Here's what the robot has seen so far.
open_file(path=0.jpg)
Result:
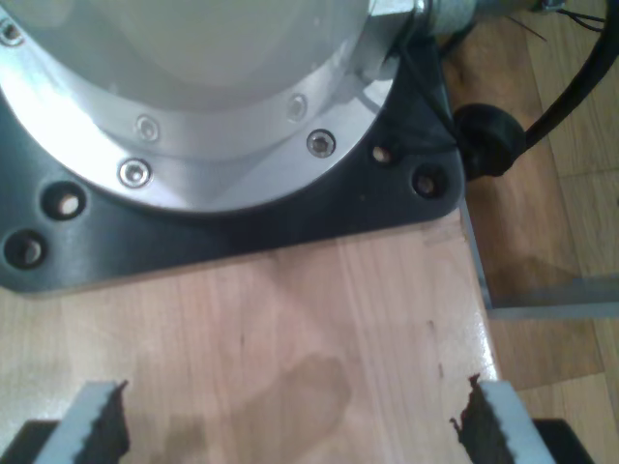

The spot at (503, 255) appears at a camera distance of 103.8 centimeters.
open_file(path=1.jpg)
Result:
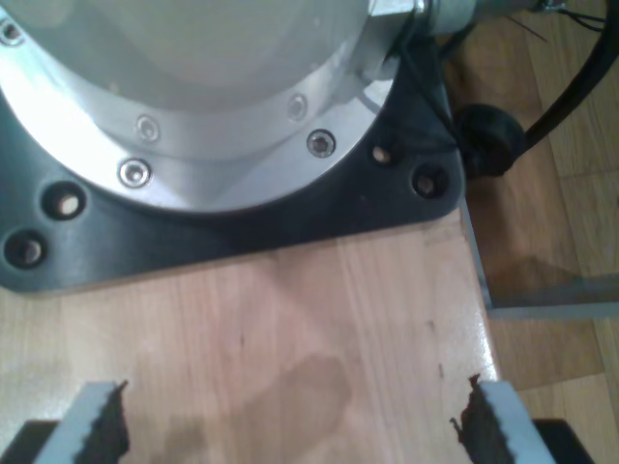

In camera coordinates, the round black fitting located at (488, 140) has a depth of 19.4 centimeters.
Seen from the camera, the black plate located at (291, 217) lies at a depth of 16.6 centimeters.
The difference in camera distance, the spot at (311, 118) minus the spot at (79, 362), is -4.7 centimeters.
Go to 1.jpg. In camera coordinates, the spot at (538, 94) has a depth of 109.8 centimeters.
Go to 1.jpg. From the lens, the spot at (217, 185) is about 15.2 centimeters away.
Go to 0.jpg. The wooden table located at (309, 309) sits 18.6 centimeters from the camera.
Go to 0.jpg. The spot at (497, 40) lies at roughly 109.7 centimeters from the camera.
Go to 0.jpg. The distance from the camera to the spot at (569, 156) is 107.4 centimeters.
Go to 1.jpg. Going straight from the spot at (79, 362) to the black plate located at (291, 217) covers 7.7 centimeters.
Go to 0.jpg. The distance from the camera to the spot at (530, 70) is 110.1 centimeters.
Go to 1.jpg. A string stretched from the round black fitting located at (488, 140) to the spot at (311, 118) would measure 8.8 centimeters.
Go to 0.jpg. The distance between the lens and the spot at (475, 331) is 19.0 centimeters.
